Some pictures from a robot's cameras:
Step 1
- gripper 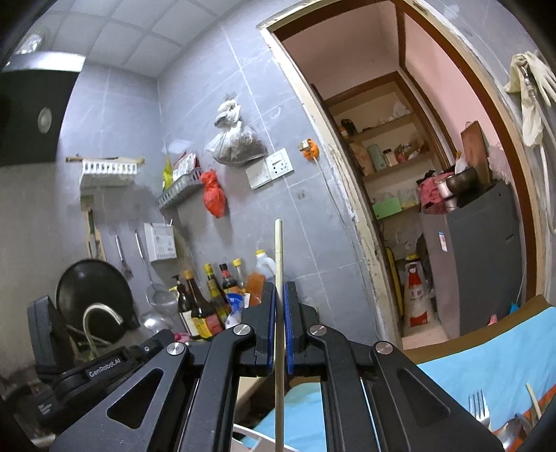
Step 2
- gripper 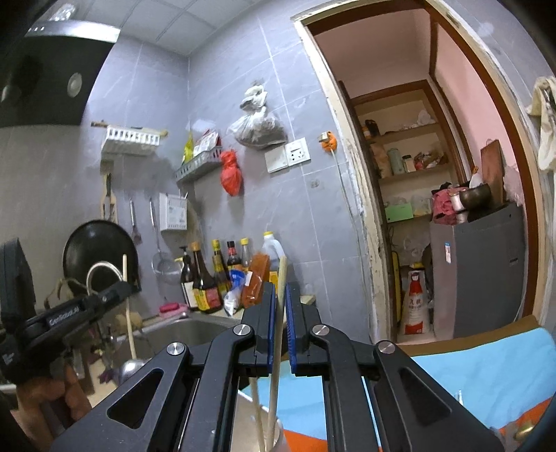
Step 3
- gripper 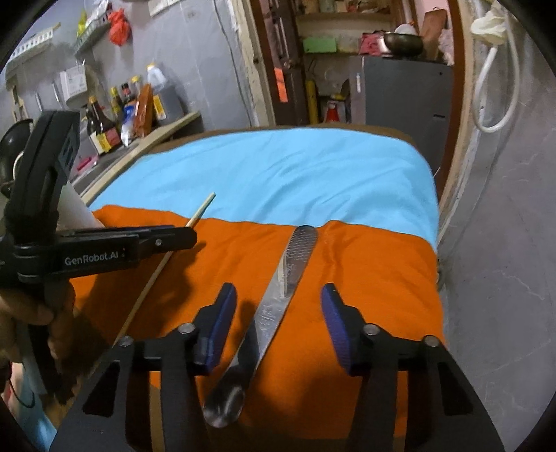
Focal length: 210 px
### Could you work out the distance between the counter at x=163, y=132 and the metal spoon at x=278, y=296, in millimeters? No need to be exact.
649mm

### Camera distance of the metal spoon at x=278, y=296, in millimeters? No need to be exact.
138mm

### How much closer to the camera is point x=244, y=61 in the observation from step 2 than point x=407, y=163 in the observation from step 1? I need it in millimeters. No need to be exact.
760mm

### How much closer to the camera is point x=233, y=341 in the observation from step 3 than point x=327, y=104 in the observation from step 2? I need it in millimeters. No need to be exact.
513mm

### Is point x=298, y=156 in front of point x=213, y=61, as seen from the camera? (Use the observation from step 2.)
Yes

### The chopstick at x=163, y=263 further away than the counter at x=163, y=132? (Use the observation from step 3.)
No

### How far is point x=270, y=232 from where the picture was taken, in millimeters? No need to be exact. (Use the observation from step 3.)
180mm

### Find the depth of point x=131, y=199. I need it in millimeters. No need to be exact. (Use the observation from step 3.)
254mm

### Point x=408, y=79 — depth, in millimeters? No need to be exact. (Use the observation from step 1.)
1242mm

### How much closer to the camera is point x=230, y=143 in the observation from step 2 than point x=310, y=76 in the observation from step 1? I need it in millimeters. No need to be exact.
807mm

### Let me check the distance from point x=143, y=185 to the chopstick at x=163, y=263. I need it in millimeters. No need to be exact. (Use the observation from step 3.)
169mm

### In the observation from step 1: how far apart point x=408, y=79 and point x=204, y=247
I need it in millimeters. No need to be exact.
2078mm

